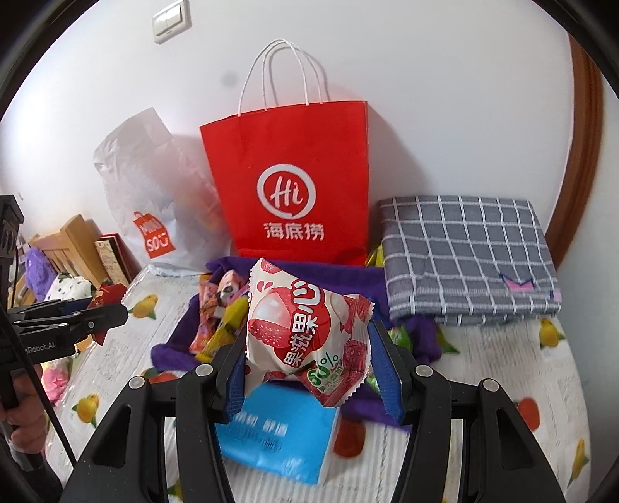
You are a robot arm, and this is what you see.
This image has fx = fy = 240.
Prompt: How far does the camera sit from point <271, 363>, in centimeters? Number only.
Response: 9.1

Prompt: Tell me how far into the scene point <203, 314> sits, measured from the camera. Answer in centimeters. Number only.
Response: 31.5

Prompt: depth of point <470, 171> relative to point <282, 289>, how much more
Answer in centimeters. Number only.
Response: 24.0

